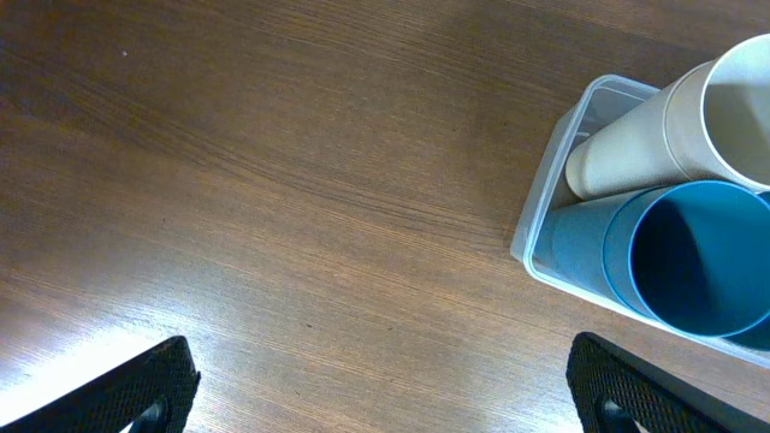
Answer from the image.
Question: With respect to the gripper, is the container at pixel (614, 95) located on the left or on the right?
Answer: right

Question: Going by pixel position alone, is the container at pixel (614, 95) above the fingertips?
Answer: yes

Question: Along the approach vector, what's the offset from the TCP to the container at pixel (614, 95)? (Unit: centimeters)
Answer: 27 centimeters

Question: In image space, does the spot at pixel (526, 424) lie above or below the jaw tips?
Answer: below

